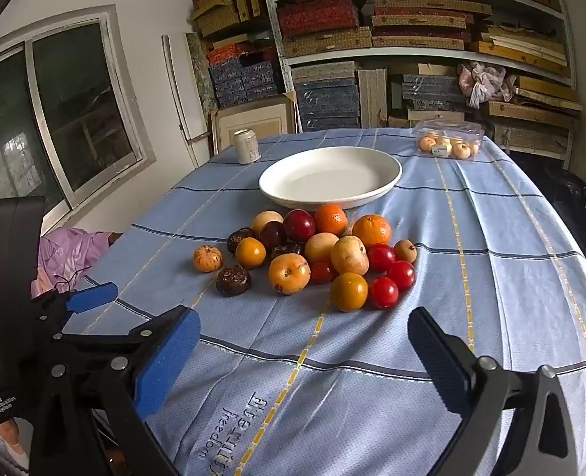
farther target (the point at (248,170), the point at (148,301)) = the point at (248,170)
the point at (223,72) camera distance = 59 in
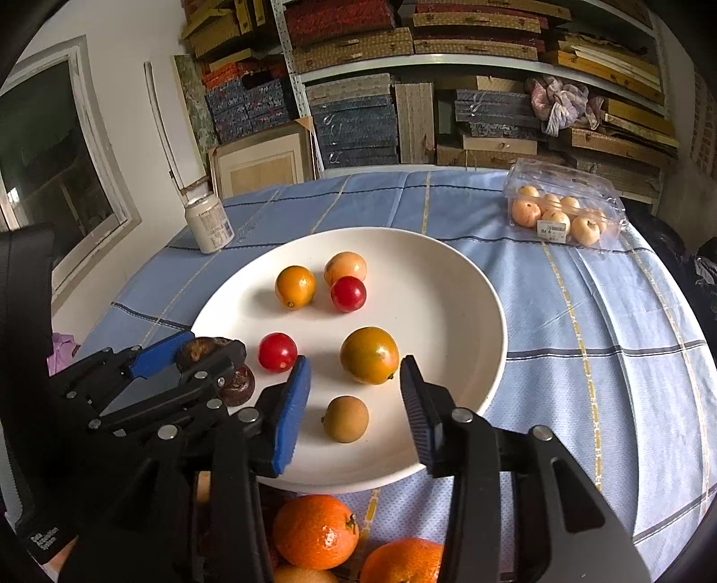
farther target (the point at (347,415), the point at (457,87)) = the point at (457,87)
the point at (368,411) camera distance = 6 in
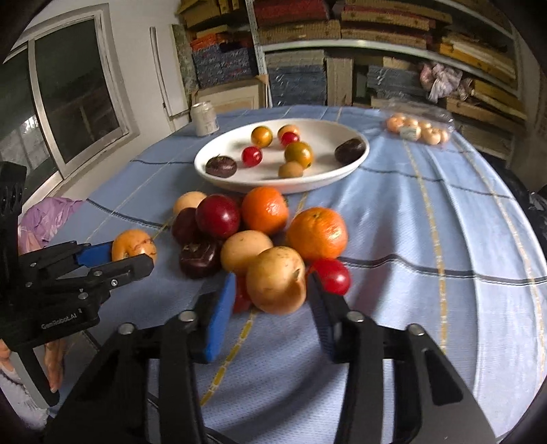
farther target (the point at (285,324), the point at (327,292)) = the point at (285,324)
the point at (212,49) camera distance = 45 in
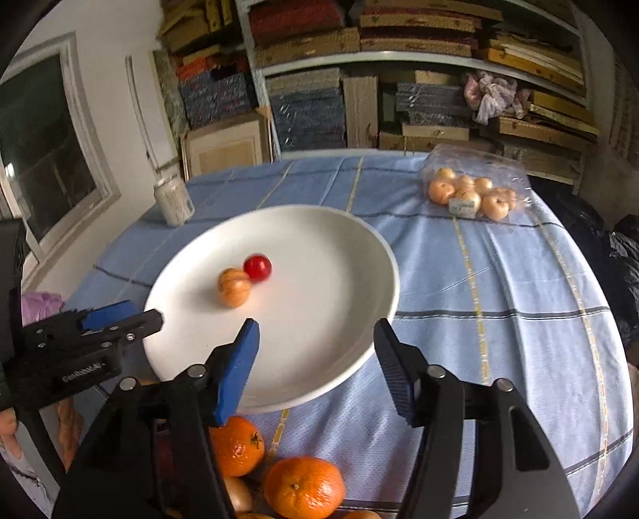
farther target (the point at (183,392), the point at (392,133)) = the point at (392,133)
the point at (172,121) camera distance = 47 in
